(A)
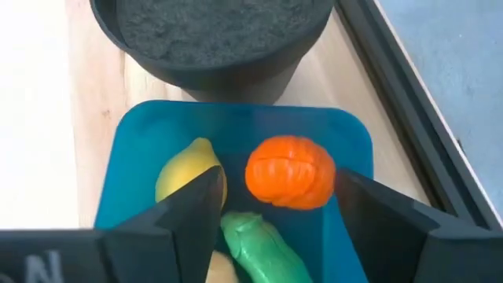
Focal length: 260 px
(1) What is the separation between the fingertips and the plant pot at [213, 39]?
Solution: 0.072m.
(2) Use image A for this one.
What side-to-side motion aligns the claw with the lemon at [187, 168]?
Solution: Left: 0.047m.
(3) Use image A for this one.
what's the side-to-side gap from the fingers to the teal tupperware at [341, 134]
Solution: Right: 0.038m.
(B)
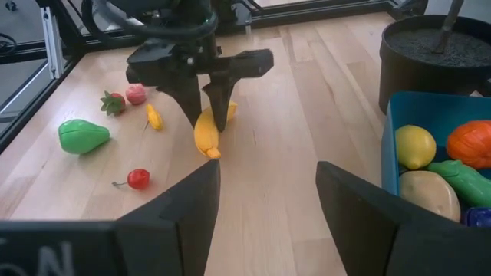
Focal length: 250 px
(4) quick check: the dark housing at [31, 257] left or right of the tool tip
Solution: Left.
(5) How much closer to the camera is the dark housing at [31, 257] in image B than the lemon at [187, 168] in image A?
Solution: 0.112m.
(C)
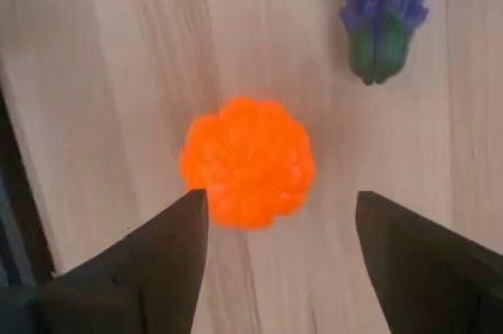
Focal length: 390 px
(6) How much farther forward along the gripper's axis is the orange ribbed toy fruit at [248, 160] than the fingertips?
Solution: 0.028m.
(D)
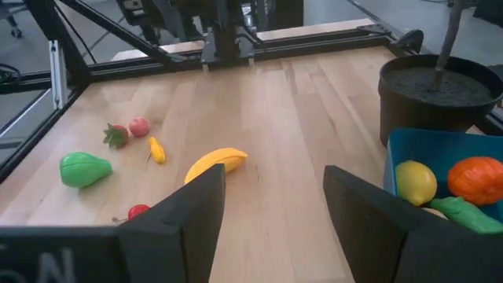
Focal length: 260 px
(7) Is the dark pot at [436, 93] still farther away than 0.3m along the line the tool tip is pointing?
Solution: Nope.
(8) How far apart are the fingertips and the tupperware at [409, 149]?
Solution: 0.250m.
